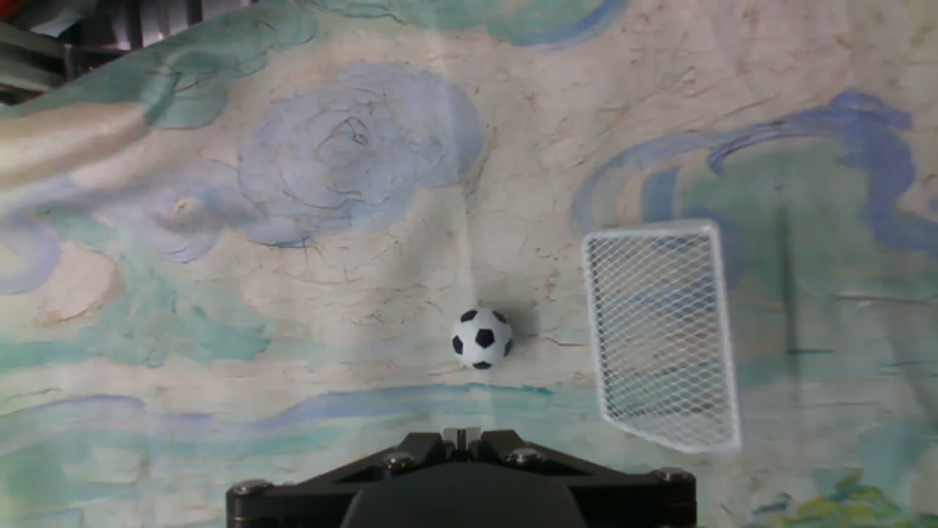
Query: Width of the soccer ball please. (Unit: inches)
Result: 1.3 inches
